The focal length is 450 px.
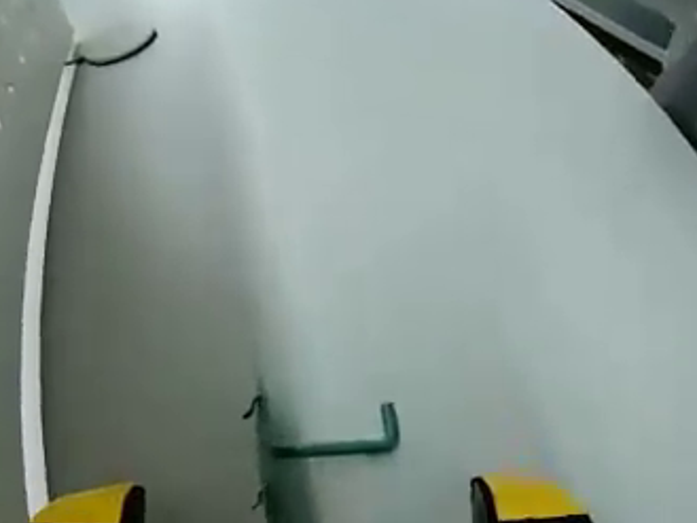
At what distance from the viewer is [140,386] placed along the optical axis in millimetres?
132

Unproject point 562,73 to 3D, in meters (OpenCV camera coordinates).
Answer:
(0.133, -0.115, 0.235)

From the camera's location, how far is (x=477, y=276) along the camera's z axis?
16.0cm

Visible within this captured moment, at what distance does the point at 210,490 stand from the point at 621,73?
329 millimetres

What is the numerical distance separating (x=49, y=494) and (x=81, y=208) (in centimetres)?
11.9

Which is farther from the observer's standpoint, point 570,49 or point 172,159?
point 570,49

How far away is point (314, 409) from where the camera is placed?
13.3cm

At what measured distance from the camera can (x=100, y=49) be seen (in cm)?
23.6

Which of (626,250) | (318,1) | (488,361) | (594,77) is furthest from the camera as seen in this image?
(318,1)

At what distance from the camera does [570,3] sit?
3.164ft

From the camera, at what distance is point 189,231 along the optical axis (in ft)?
0.540

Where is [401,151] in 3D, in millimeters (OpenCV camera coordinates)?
(23, -48, 190)

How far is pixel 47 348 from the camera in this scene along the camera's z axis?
13.6 centimetres

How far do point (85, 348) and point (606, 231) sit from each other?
0.705 ft

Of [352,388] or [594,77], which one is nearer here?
[352,388]

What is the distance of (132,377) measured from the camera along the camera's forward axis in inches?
5.27

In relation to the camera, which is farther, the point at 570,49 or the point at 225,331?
the point at 570,49

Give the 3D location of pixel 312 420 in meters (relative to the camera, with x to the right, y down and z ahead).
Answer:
(-0.010, 0.049, 0.131)

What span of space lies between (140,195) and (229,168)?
40 millimetres

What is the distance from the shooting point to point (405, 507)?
118 mm

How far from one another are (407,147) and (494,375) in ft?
0.340

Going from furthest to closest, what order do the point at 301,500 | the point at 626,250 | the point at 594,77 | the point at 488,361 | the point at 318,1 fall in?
the point at 318,1 > the point at 594,77 > the point at 626,250 > the point at 488,361 > the point at 301,500

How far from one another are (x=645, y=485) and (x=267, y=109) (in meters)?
0.225
